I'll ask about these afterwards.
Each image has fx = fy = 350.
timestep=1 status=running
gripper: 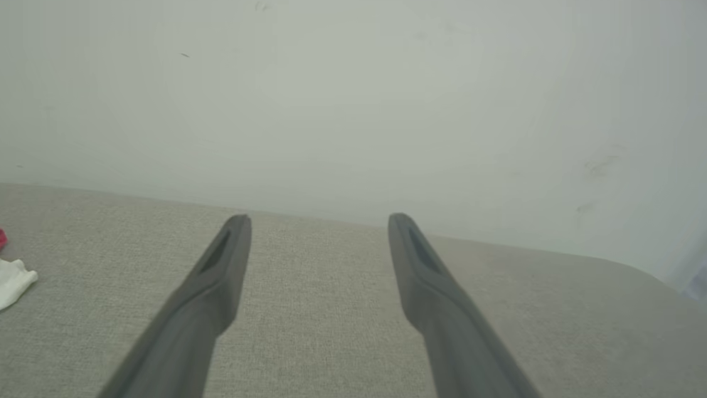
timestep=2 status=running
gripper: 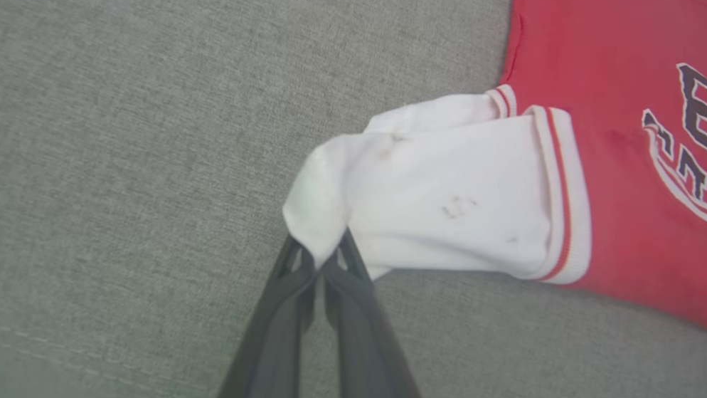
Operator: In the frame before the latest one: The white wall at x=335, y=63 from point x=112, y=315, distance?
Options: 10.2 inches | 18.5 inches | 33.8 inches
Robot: 18.5 inches
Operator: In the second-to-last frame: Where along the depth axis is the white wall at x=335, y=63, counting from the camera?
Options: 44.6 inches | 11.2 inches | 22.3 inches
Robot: 22.3 inches
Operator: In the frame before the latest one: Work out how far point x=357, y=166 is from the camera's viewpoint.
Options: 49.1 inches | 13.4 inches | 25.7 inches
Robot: 25.7 inches
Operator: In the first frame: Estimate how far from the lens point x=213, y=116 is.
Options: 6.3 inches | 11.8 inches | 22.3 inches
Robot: 22.3 inches
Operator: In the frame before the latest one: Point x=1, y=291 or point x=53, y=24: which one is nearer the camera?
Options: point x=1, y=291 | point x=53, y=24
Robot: point x=1, y=291
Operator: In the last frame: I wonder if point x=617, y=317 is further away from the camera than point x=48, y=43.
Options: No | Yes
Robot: Yes
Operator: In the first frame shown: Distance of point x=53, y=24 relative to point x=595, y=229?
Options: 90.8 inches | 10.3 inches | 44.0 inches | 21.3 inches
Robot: 44.0 inches
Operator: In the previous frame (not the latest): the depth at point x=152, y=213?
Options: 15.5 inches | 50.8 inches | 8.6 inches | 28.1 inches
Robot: 15.5 inches
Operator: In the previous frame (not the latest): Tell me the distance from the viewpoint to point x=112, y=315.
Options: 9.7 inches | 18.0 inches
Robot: 9.7 inches
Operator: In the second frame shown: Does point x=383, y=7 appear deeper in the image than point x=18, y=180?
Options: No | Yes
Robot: Yes
